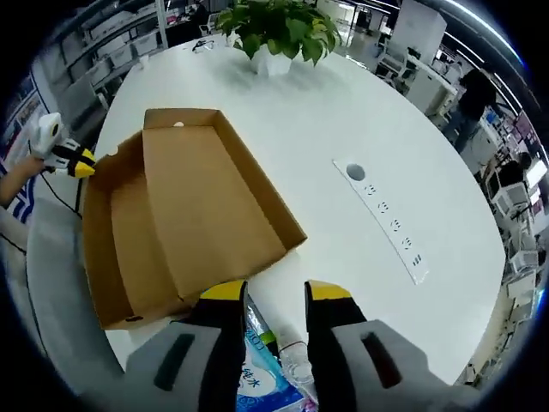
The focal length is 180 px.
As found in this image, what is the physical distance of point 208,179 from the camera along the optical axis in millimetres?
253

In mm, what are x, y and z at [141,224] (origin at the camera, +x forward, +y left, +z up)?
(255, 238, -38)

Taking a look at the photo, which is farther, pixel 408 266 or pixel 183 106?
pixel 183 106

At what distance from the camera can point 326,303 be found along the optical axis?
0.281 ft

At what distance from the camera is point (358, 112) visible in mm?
423

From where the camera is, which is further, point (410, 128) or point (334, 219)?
point (410, 128)

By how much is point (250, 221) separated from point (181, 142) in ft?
0.604

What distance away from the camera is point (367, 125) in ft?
1.309

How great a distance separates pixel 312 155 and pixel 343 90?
13.66 inches

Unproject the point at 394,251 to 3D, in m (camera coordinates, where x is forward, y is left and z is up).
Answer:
(0.256, -0.206, -0.085)

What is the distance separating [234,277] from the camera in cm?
18.3

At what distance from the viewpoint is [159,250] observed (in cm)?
23.9

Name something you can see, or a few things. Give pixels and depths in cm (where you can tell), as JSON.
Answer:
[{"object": "socket strip", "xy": [390, 227], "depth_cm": 27.5}, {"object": "potted plant", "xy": [279, 30]}, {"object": "soft blue-and-white packet", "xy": [262, 374]}]

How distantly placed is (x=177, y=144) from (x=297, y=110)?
0.290 meters

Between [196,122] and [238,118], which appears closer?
[196,122]

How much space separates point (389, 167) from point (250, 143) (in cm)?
30.3

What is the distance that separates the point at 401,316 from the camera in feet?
0.665

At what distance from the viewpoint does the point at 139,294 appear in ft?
0.661
